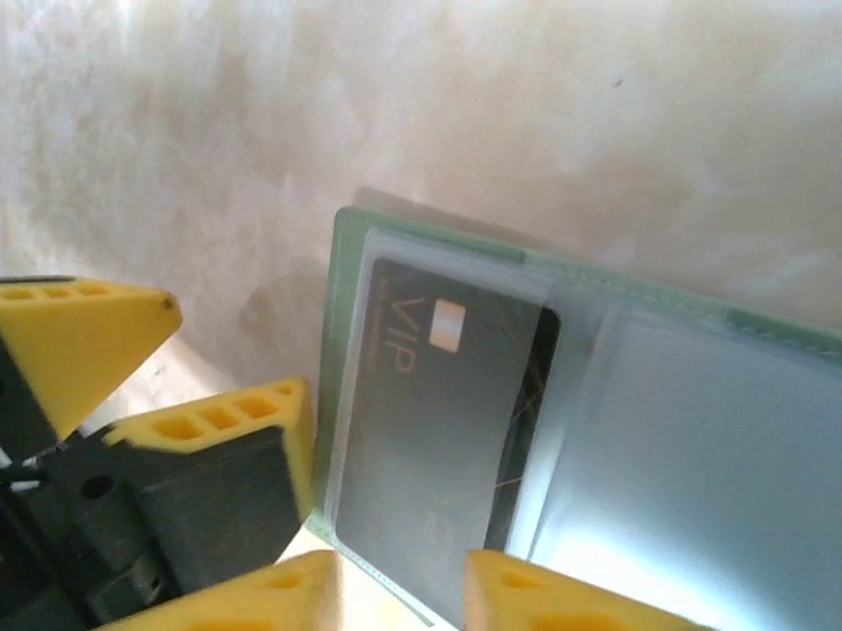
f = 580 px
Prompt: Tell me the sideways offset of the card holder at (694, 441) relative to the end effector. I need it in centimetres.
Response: Probably 5.3 centimetres to the right.

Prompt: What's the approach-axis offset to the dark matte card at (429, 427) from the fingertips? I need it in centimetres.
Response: Around 5.4 centimetres to go.

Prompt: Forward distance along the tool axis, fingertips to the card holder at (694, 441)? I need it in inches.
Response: I'd say 0.7 inches.

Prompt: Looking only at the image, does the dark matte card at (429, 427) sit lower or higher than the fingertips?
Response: In the image, the dark matte card at (429, 427) appears higher than the fingertips.

